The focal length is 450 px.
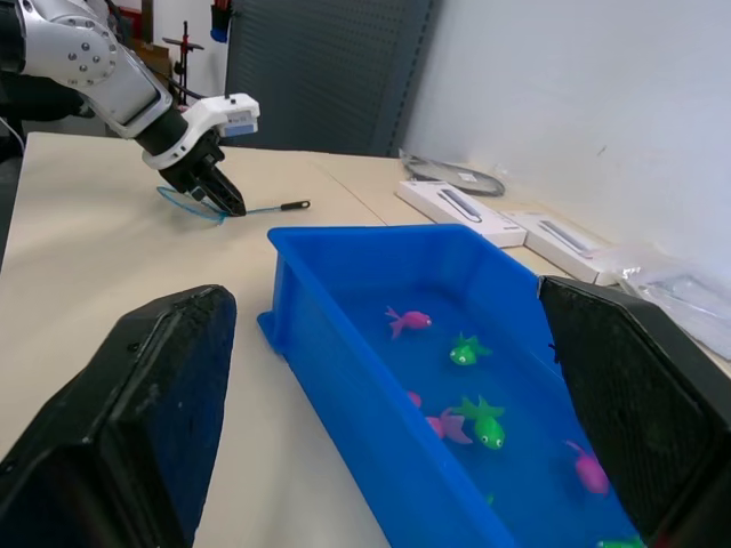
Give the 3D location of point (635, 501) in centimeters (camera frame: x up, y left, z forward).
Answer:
(-3.6, -4.2, 6.8)

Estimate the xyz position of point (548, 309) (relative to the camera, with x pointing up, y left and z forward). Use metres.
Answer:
(-0.009, -0.040, 0.097)

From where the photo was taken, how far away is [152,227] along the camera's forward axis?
43.6 cm

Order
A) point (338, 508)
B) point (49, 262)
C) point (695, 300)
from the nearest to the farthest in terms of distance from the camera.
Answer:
point (338, 508)
point (49, 262)
point (695, 300)

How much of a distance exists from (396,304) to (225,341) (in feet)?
1.016

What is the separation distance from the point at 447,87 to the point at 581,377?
1.079 m

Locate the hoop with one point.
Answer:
[184, 200]

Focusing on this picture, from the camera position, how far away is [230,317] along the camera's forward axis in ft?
0.322

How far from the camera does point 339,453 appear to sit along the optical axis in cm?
26.2

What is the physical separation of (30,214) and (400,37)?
34.33 inches

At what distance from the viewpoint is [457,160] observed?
1045 mm

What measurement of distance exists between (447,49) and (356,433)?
1.009m

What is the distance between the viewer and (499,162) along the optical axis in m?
0.941

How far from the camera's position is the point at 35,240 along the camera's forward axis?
1.233 feet

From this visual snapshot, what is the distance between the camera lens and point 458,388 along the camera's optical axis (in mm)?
319

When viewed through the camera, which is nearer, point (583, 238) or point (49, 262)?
point (49, 262)

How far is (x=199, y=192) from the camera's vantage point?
1.501 feet

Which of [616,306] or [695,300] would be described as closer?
[616,306]
